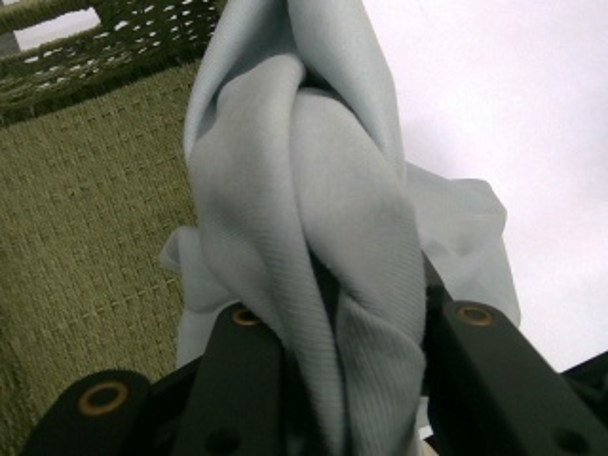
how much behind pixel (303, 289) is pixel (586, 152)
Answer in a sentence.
Taking pixel (303, 289) as the reference, pixel (586, 152) is farther away by 34.1 cm.
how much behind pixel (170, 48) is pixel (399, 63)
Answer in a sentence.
Taking pixel (170, 48) as the reference, pixel (399, 63) is farther away by 5.5 cm.
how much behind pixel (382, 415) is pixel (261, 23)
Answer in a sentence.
Taking pixel (382, 415) as the reference, pixel (261, 23) is farther away by 2.4 cm.
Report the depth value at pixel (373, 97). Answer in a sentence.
Pixel (373, 97) appears at a camera distance of 8.2 cm.
